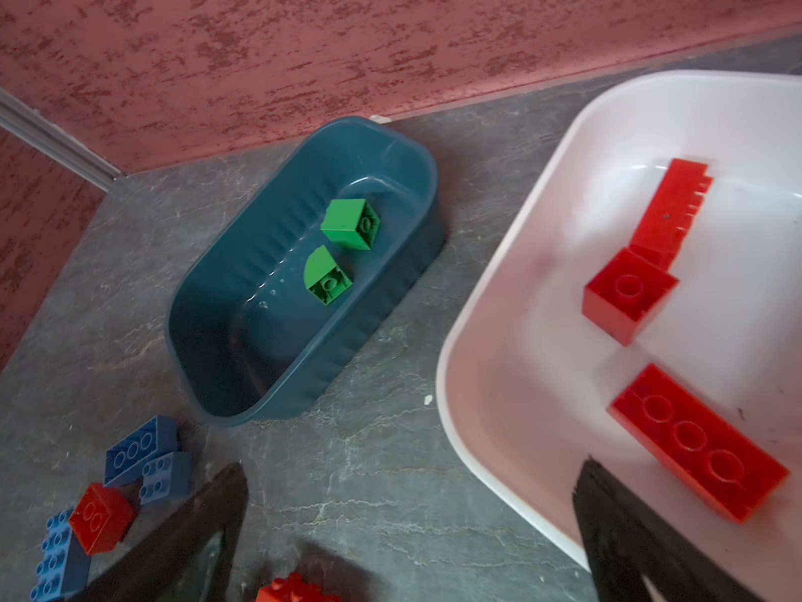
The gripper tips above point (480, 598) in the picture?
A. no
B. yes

B

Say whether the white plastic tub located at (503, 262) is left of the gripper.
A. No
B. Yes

A

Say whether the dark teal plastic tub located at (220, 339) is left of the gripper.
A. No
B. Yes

B

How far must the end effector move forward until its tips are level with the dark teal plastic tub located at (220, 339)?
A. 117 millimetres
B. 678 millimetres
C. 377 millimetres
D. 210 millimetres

D

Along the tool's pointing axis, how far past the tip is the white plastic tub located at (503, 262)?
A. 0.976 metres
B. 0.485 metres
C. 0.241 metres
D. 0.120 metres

D

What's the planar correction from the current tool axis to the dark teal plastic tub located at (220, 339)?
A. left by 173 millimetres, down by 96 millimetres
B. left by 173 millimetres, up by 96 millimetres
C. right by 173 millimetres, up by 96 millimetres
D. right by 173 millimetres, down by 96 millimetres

A

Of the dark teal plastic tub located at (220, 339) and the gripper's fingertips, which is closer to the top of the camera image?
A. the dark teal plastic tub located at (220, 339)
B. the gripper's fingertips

A

